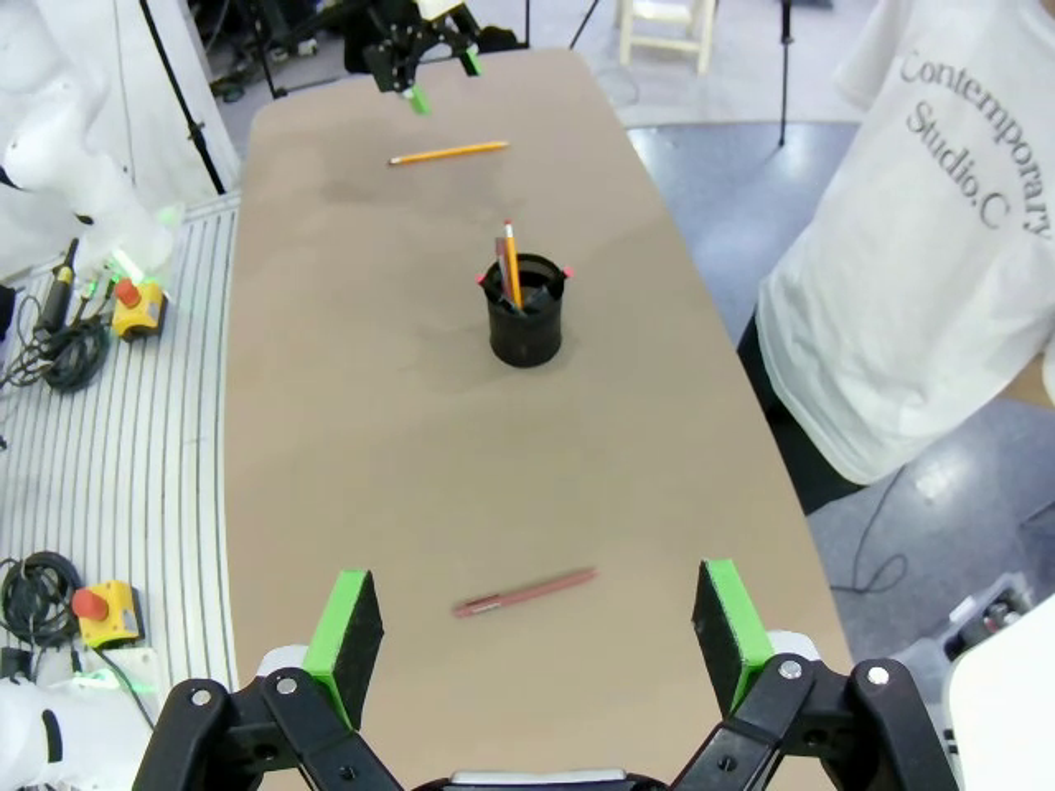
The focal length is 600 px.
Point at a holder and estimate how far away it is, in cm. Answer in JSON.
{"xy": [526, 330], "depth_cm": 60.6}
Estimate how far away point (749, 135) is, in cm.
228.9
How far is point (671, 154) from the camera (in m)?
2.217
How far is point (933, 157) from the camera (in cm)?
44.0
